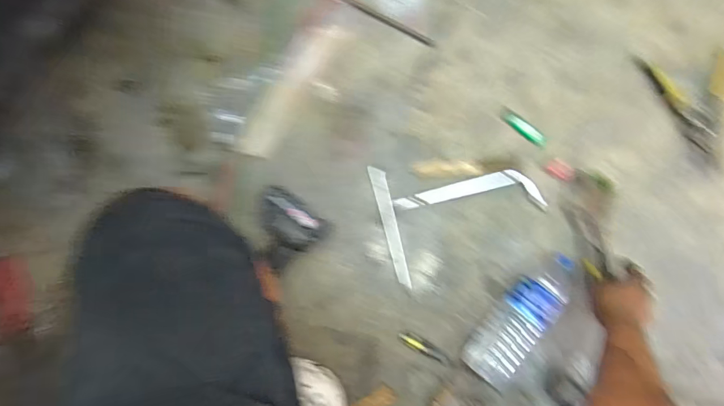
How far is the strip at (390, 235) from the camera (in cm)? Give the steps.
Edge pixels: (374, 167), (408, 290)
Actual size ≈ 23.5 cm
Size in the image = √((408 - 374)² + (290 - 167)²) = 128 px
Focal length ≈ 430 px
Distance from the camera = focal length · actual size / size in the image = 430 · 23.5 / 128 = 78.9 cm
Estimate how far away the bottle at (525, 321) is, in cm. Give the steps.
Edge pixels: (567, 256), (475, 375)
Actual size ≈ 26.7 cm
Size in the image = √((567 - 475)² + (375 - 256)²) = 150 px
Distance from the camera = focal length · actual size / size in the image = 430 · 26.7 / 150 = 76.5 cm
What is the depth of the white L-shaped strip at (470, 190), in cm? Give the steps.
Edge pixels: (392, 201), (546, 202)
Actual size ≈ 28.3 cm
Size in the image = √((546 - 392)² + (202 - 201)²) = 154 px
Distance from the camera = focal length · actual size / size in the image = 430 · 28.3 / 154 = 79.0 cm
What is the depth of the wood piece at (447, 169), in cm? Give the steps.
Edge pixels: (412, 168), (482, 168)
Actual size ≈ 13.0 cm
Size in the image = 482 - 412 = 70 px
Distance from the camera = focal length · actual size / size in the image = 430 · 13.0 / 70 = 79.9 cm
